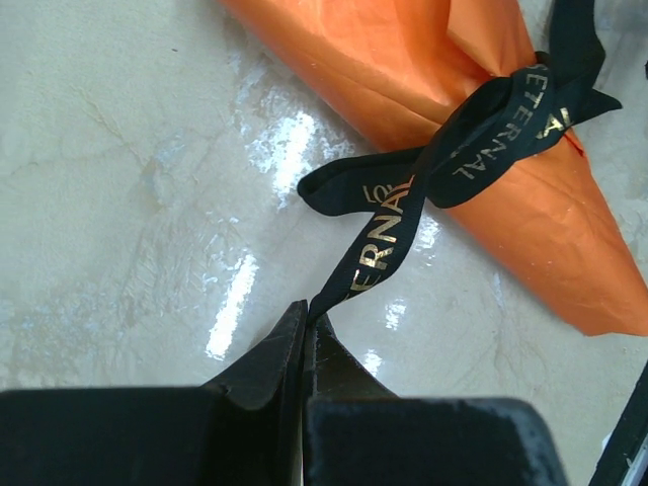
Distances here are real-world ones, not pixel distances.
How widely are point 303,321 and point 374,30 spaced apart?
13.0 centimetres

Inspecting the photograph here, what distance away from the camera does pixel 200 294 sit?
0.821ft

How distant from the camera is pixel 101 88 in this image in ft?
0.77

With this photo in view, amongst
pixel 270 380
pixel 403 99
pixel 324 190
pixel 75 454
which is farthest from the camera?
pixel 324 190

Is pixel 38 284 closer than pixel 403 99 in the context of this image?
No

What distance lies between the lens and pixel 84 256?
0.24 m

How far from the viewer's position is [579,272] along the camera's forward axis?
0.21 metres

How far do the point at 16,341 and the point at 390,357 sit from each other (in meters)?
0.24

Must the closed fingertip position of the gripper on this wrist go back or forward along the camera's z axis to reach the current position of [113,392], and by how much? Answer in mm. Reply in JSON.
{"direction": "back", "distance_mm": 115}

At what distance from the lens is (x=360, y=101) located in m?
0.19

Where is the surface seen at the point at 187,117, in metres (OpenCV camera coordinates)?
(-0.087, -0.078, 0.238)

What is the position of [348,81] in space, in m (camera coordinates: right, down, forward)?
(0.008, -0.076, 0.181)

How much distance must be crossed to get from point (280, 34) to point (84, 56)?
0.439 feet

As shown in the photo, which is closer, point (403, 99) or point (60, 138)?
point (403, 99)

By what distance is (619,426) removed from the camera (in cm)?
27.1

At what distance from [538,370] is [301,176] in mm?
204

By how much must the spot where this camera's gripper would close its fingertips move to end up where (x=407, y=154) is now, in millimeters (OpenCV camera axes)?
(44, -68, 37)

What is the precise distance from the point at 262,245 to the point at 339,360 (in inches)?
6.56

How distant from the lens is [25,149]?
0.24 m

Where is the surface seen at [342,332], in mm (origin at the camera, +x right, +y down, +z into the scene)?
(8, 56, 256)

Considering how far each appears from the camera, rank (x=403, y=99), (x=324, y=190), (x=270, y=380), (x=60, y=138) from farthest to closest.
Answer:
(x=60, y=138) > (x=324, y=190) > (x=403, y=99) > (x=270, y=380)

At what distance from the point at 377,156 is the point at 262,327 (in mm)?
131

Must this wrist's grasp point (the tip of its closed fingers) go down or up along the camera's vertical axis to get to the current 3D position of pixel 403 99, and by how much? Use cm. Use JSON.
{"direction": "up", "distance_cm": 9.1}

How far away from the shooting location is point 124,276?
0.25m

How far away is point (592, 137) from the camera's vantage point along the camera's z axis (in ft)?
0.81

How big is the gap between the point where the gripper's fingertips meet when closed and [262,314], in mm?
112

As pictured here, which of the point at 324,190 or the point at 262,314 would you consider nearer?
the point at 324,190
